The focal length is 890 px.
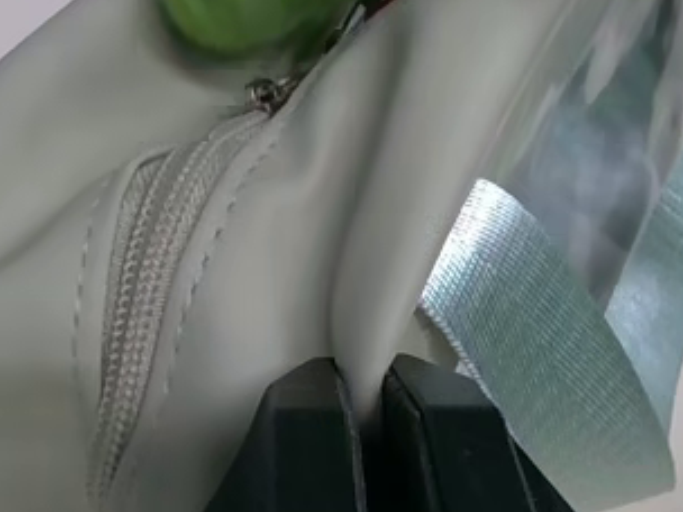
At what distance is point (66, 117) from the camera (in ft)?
0.45

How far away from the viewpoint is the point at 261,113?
0.13 m

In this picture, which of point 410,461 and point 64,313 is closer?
point 410,461

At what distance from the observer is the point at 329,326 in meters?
0.10

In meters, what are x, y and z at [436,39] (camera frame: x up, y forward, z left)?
(0.028, 0.119, -0.012)

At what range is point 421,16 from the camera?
12.3cm

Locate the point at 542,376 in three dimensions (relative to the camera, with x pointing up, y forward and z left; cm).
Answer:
(-1.7, 12.6, -2.8)

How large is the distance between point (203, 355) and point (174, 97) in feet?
0.18

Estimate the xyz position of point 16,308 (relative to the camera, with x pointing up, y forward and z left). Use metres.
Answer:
(-0.007, 0.110, 0.041)

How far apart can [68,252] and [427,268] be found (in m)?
0.04

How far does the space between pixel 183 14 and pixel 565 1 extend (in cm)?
5.7

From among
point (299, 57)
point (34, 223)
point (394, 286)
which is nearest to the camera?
point (394, 286)

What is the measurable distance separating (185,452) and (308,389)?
2.2 cm

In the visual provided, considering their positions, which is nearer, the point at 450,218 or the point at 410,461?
the point at 410,461

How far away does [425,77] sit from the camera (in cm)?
11.4

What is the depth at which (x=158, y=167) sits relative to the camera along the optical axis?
11.7cm

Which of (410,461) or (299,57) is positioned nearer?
(410,461)

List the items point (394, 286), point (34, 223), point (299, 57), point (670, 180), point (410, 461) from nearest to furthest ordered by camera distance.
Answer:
point (410, 461) → point (394, 286) → point (34, 223) → point (299, 57) → point (670, 180)

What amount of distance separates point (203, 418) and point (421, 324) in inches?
1.11

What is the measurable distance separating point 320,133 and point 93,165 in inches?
1.47

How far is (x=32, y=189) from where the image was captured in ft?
0.41

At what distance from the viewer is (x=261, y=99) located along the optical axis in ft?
0.45

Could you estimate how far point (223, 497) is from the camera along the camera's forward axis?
0.07 meters
